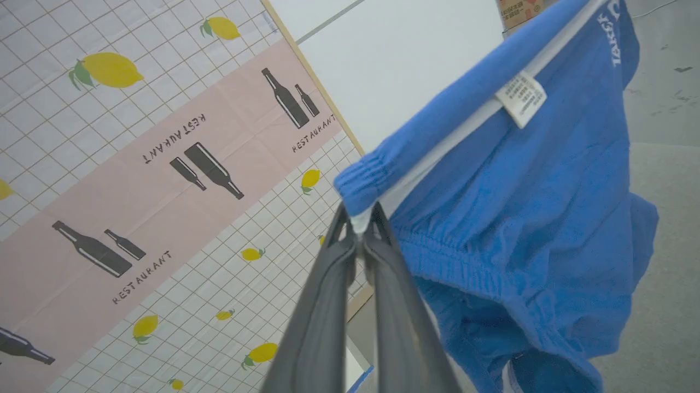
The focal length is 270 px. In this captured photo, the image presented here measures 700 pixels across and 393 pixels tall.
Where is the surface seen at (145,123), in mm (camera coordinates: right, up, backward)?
(-466, 145, -599)

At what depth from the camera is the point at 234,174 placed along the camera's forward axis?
71.9 centimetres

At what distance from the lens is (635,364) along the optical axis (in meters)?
0.316

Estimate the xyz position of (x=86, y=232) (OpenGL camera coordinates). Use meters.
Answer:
(-0.595, -0.106, -0.579)

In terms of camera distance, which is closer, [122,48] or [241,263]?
[122,48]

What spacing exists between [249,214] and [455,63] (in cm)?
110.2

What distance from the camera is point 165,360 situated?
0.721 m

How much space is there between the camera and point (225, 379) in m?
0.826

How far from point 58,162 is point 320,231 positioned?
25.91 inches

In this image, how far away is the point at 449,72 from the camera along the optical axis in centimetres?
120.2

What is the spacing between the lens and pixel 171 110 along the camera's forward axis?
0.620 meters

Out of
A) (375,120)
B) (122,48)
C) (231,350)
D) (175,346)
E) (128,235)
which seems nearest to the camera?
(122,48)

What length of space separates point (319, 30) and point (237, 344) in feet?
3.450

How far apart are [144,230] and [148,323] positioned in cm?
26.2

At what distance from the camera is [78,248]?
0.576 meters

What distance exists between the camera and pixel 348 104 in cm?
98.2

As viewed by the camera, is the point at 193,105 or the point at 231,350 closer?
the point at 193,105

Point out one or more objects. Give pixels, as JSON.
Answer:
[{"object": "small white label", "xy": [521, 98]}, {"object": "shorts", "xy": [519, 218]}]
